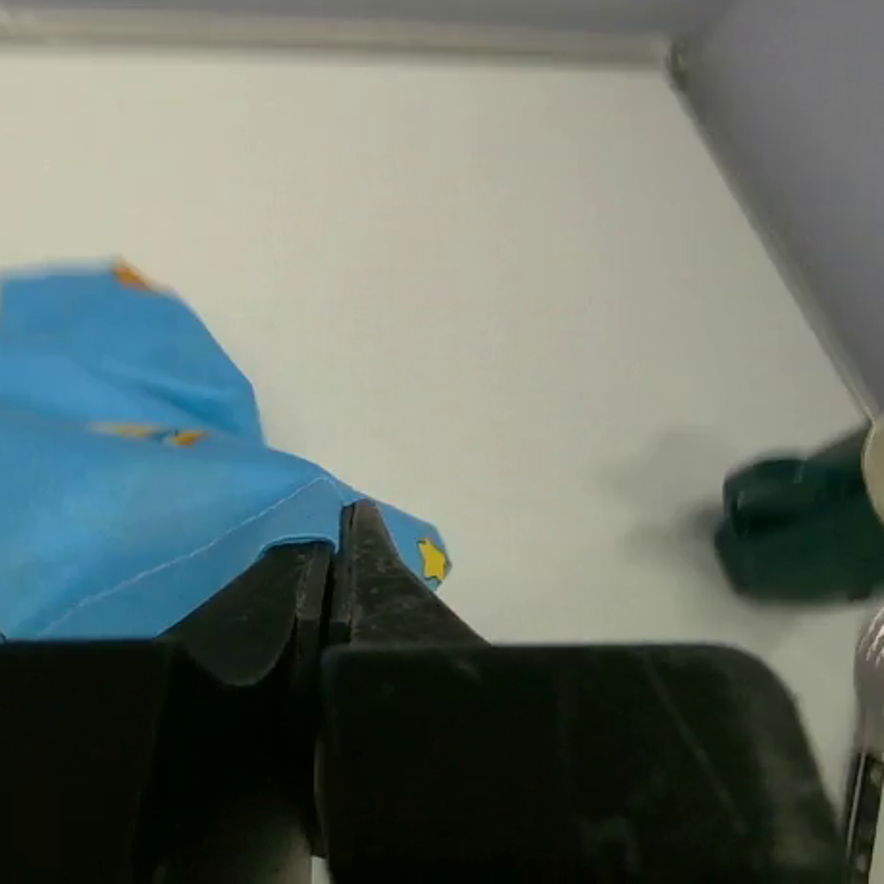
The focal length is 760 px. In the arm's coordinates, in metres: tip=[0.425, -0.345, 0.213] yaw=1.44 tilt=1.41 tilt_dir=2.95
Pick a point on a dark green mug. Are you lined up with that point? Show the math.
Dark green mug: at (865, 517)
Where the gripper would land if it went straight down: (192, 688)
Offset right in the picture ≈ 0.285 m
Offset up in the picture ≈ 0.075 m
Picture right, in the arm's axes = (cos(yaw), sin(yaw)) = (cos(1.44), sin(1.44)) = (0.130, 0.991)
Picture up, in the arm's axes = (-sin(yaw), cos(yaw)) = (-0.991, 0.130)
Move = offset right × picture right + offset up × picture up = 0.285 × (0.130, 0.991) + 0.075 × (-0.991, 0.130) = (-0.037, 0.292) m
New position = tip + move = (0.425, -0.345) + (-0.037, 0.292) = (0.388, -0.053) m
Length of the move = √((-0.037)² + 0.292²) = 0.294 m
Lined up (within 0.02 m)? 0.294 ≥ 0.02, so no
